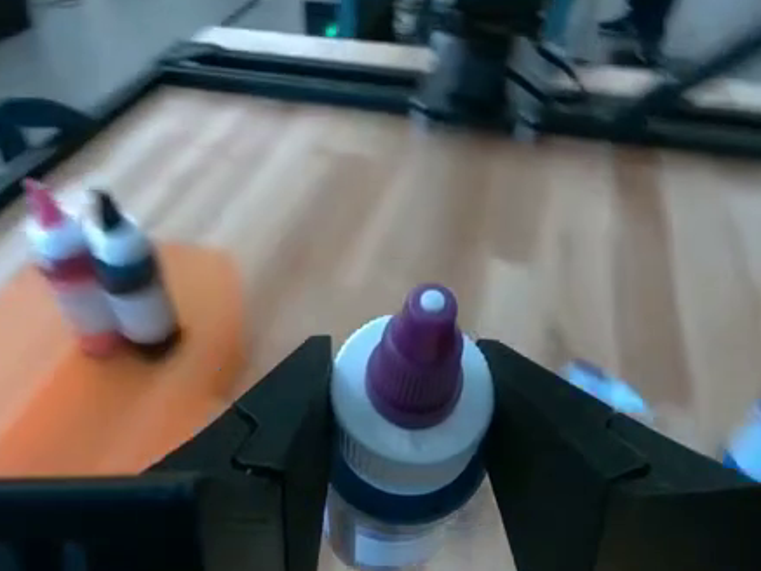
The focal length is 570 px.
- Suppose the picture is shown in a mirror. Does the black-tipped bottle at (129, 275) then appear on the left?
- No.
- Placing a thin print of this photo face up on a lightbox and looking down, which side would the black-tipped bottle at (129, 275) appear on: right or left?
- Left.
